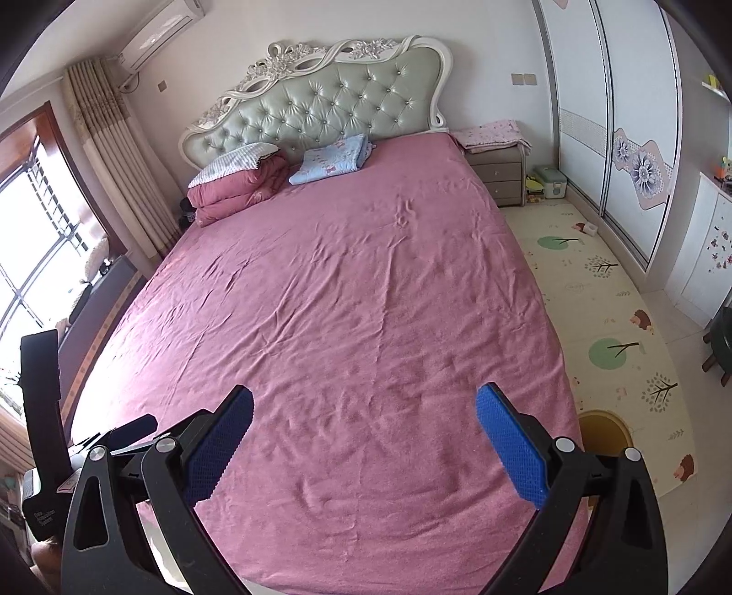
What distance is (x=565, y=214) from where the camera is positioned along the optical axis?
147.7 centimetres

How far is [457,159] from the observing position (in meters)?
1.185

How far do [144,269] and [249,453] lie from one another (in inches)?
82.34

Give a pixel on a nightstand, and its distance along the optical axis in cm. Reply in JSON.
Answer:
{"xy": [497, 172], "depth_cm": 149.9}

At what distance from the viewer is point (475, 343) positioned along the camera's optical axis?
532 mm

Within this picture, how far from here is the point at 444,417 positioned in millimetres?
448

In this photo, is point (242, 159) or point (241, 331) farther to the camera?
point (242, 159)

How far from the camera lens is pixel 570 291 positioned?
1.099 metres

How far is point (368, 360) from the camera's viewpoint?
1.907 ft

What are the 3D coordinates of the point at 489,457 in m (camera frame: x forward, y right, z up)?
(0.375, 0.202, -0.243)

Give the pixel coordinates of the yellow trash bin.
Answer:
[604,428]

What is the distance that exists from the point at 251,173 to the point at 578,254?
192.4 centimetres

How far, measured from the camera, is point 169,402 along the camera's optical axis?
654mm

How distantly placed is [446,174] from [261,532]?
4.415 ft

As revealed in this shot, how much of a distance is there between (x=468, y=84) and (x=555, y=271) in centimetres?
135.2

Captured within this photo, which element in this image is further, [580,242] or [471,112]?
[471,112]

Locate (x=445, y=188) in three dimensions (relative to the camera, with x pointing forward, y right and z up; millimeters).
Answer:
(997, 318, 464)

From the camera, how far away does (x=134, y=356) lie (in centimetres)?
89.0

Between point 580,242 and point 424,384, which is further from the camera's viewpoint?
point 580,242

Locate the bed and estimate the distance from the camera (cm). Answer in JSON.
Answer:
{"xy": [348, 284], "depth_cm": 76.7}

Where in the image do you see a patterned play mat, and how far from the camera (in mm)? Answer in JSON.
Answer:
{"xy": [604, 321], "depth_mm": 933}
